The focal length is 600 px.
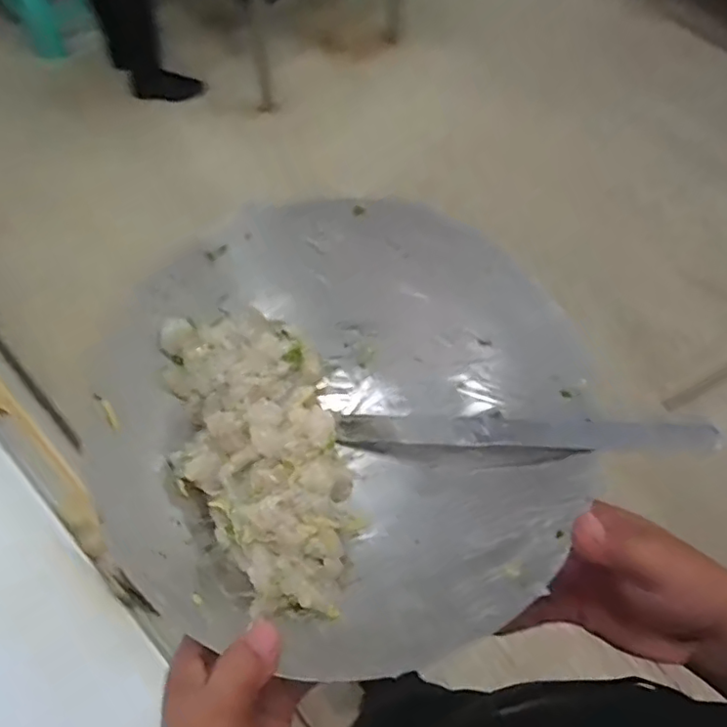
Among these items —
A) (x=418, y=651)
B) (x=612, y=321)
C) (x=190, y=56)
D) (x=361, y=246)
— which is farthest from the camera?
(x=190, y=56)

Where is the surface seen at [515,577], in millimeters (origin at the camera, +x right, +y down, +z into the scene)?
(82, 117, 315)

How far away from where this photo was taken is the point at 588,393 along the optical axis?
0.354 metres

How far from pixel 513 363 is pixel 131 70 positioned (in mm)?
2155

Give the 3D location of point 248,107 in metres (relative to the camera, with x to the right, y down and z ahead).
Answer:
(-0.400, -0.860, 2.168)

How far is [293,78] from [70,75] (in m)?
0.745

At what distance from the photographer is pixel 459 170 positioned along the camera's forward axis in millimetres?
1925

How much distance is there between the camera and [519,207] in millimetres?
1958

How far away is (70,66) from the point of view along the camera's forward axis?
2109mm

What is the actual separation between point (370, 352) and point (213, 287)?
118mm

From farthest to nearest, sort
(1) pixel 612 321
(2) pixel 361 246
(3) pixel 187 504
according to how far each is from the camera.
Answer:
(1) pixel 612 321 → (2) pixel 361 246 → (3) pixel 187 504

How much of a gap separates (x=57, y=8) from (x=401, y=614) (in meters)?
2.364

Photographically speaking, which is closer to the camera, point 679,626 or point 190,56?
point 679,626

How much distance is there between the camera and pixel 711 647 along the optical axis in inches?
12.73

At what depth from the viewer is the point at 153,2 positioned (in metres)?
1.970

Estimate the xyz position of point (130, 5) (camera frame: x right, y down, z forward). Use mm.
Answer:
(-717, -1077, 1956)

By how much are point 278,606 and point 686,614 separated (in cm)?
22.2

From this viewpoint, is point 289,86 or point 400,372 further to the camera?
point 289,86

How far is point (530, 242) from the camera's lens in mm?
2006

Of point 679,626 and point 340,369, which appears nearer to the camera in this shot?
point 679,626

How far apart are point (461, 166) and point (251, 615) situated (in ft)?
5.909

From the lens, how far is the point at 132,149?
217.1 cm

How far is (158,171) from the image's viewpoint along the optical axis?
2183mm
